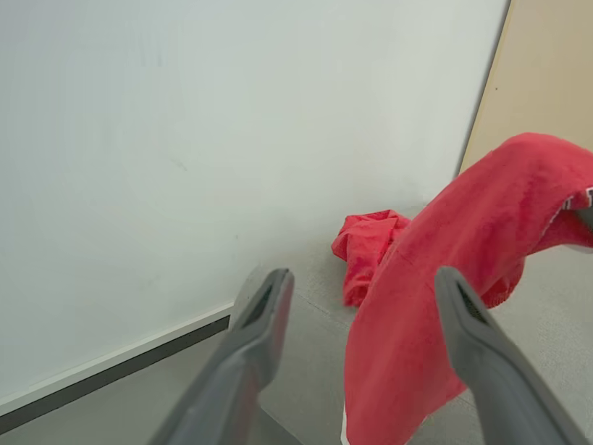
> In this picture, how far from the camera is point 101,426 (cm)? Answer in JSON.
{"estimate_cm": 63.7}
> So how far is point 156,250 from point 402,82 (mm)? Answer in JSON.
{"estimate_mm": 843}
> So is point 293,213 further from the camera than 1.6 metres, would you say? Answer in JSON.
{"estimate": false}
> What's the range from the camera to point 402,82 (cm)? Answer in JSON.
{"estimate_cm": 107.1}
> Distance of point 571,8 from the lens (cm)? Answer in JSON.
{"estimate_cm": 113.6}
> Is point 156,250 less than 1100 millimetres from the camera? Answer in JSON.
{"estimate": true}
